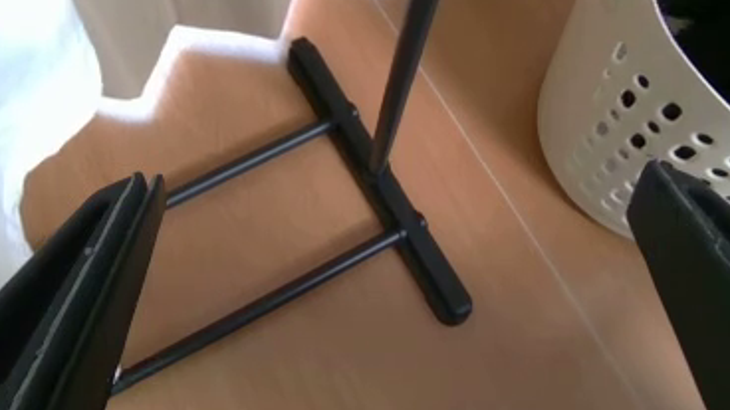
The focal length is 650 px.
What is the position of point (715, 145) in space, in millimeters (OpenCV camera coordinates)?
(283, -47, 526)

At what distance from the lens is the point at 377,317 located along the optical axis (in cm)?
73.5

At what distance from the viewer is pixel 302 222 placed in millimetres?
770

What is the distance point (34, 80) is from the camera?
397 mm

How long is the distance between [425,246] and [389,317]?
91 mm

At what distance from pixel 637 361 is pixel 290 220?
1.412 feet

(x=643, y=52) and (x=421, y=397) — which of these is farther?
(x=421, y=397)

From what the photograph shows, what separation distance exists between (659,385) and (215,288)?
0.51 meters

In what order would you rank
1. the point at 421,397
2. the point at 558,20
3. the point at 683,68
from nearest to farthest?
the point at 683,68, the point at 421,397, the point at 558,20

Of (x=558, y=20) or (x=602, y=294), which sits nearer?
(x=602, y=294)

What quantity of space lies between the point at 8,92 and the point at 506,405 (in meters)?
0.57

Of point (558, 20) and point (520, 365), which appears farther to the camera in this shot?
point (558, 20)

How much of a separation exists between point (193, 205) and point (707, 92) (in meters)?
0.54

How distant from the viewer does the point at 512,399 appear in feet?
2.34

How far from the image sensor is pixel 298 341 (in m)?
0.72

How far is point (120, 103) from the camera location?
80.3 cm

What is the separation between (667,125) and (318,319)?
0.41 metres

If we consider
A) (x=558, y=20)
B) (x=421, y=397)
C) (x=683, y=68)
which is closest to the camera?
(x=683, y=68)

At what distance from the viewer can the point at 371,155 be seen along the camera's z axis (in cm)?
71.3

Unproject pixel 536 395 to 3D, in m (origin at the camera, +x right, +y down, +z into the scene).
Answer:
(0.192, 0.212, 0.718)

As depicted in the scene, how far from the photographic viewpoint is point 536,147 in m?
0.83

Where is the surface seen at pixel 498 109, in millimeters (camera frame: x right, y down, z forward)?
(176, -122, 847)

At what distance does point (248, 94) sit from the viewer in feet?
2.72
